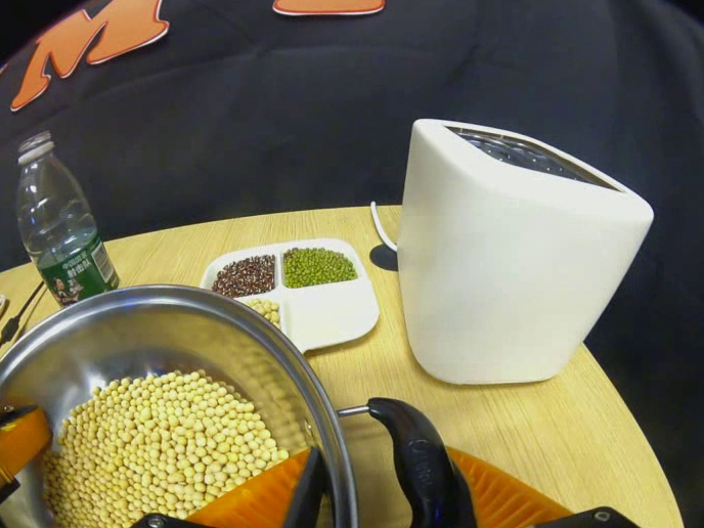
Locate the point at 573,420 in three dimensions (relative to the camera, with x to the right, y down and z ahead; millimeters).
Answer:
(153, 115, 163)

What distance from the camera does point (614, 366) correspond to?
52.7cm

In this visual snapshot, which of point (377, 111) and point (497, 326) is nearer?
point (497, 326)

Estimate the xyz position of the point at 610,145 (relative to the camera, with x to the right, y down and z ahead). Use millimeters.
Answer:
(503, -302, 469)

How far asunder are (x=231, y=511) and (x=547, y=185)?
0.610 ft

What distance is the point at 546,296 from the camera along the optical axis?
5.79 inches

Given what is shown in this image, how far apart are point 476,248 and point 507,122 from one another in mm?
466

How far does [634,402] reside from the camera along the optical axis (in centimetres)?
46.1

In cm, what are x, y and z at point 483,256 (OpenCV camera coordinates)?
(6.0, -0.5, 14.3)

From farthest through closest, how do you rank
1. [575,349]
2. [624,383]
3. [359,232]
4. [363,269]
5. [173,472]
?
1. [624,383]
2. [359,232]
3. [363,269]
4. [575,349]
5. [173,472]

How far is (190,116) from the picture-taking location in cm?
40.6

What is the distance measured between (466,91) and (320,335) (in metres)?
0.47

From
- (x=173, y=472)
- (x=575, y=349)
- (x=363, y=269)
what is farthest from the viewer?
(x=363, y=269)

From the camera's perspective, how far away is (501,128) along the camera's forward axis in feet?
1.55

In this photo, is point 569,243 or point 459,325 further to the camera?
point 459,325

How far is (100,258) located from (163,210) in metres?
0.31

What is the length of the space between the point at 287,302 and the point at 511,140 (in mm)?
260

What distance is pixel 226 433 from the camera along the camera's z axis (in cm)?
15.3

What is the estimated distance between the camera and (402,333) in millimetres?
247

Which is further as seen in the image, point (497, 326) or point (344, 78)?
point (344, 78)

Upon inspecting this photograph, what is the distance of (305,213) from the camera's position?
1.511ft

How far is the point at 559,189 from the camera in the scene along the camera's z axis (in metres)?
0.12

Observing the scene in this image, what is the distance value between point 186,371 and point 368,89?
468mm
